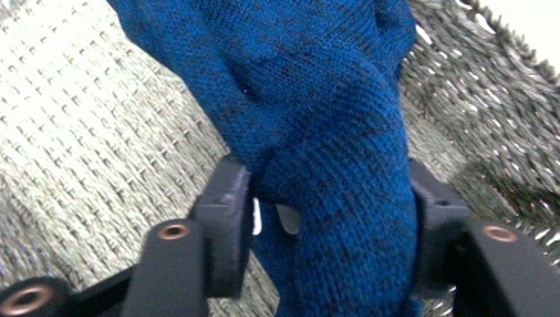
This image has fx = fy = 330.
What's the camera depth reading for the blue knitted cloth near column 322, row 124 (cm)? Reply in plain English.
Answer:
Maybe 8.1 cm.
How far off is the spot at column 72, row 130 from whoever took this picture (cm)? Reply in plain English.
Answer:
Looks like 23.8 cm.
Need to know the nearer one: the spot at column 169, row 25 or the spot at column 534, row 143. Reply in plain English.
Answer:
Looks like the spot at column 169, row 25.
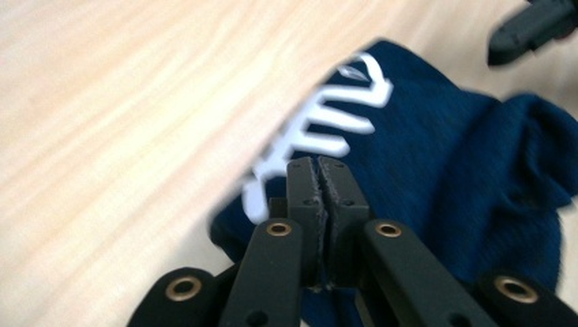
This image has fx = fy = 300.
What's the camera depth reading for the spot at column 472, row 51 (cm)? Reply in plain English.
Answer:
Maybe 29.3 cm.
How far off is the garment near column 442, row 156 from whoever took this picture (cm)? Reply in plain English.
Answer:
Looks like 16.3 cm.
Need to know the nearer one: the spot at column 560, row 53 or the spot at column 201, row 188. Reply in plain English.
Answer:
Looks like the spot at column 201, row 188.
